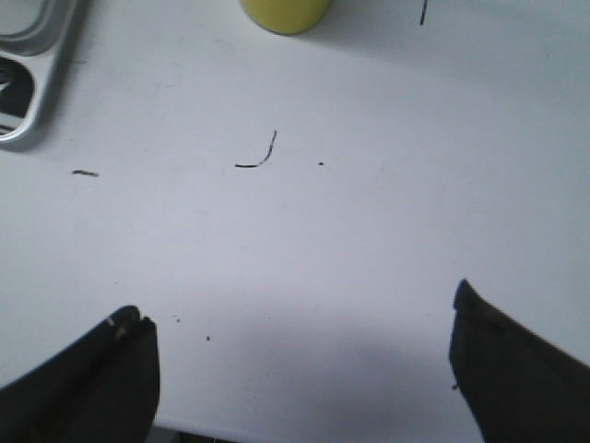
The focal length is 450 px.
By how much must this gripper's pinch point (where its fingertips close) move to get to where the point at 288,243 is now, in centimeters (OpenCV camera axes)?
(-0.6, -1.1, 17.4)

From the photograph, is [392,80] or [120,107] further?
[392,80]

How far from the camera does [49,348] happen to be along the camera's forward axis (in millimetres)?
264

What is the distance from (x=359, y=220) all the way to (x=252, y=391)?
125mm

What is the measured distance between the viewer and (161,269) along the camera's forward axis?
279 millimetres

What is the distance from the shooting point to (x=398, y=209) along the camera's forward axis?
0.994 ft

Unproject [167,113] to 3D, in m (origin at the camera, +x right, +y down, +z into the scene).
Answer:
(-0.081, -0.063, 0.296)

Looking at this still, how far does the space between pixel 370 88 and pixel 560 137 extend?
142 millimetres

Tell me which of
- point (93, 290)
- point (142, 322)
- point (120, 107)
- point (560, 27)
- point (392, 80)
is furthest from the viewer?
point (560, 27)

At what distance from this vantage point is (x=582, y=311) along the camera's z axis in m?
0.305

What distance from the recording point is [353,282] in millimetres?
291

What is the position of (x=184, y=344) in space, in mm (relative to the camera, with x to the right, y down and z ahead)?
(-64, 80, 273)

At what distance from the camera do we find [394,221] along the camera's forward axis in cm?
30.1

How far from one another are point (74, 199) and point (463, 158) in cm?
25.6

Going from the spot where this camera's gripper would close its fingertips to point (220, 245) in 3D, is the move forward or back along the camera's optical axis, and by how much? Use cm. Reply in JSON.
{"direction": "forward", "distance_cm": 16.9}

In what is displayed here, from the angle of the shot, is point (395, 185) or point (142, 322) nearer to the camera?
point (142, 322)

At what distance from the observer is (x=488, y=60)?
0.331m

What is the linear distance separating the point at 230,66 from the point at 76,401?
261mm

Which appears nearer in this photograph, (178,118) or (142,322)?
(142,322)

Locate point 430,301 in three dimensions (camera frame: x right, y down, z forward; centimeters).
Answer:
(9.0, 5.8, 29.5)

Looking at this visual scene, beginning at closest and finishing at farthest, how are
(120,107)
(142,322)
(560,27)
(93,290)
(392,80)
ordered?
(142,322), (93,290), (120,107), (392,80), (560,27)

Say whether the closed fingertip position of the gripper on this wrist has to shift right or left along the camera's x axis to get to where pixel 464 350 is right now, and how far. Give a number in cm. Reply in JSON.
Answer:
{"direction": "right", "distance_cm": 3.7}

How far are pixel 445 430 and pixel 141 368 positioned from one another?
239mm

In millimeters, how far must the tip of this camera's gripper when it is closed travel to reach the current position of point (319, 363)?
175

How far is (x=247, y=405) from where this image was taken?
0.887 ft

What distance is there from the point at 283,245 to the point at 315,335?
59mm

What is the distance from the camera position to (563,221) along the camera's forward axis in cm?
31.5
